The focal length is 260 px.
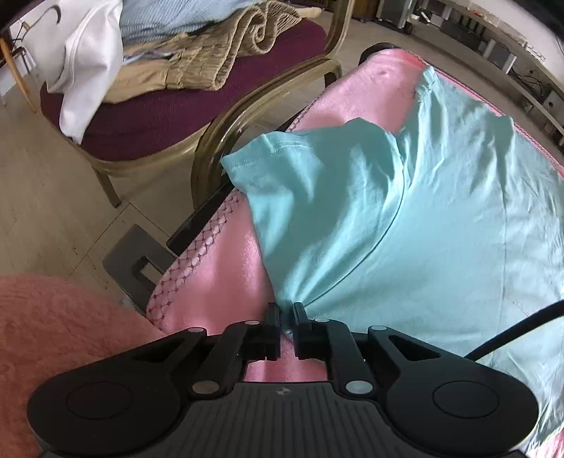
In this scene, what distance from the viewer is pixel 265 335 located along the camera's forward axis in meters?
0.10

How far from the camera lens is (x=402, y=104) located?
0.27 metres

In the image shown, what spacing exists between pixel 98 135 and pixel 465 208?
1.102ft

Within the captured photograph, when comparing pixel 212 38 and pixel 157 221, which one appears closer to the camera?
pixel 212 38

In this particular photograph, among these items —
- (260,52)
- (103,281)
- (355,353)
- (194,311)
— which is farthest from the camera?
(103,281)

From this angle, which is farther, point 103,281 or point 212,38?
point 103,281

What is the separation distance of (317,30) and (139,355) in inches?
16.14

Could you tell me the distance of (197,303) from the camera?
0.15 m

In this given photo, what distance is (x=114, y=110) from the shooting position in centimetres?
15.5

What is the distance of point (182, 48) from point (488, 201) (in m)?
0.33

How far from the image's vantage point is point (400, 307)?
0.533 feet

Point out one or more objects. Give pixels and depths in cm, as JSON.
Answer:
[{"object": "shirt", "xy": [441, 218], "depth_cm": 19.6}, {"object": "maroon chair", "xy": [176, 116], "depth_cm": 17.7}]

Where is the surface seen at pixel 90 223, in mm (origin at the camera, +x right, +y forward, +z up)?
(-533, 567, 65)

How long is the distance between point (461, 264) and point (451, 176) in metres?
0.10

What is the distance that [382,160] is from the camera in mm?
198

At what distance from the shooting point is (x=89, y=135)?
16.2cm

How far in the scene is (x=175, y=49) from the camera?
0.16 m

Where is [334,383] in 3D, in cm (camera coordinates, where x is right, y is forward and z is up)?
(1.3, 6.3, -3.6)
